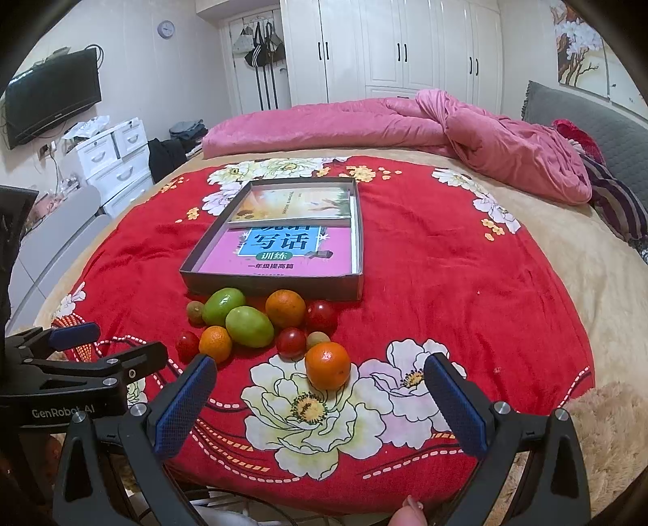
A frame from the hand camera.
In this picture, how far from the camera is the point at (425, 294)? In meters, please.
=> 0.27 m
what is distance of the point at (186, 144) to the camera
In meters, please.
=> 1.54 m
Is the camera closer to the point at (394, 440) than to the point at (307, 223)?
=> Yes
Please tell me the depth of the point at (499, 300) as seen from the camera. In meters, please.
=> 0.25 m
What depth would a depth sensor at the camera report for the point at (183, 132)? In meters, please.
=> 1.72 m
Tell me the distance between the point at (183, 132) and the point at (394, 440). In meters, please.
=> 2.55 m
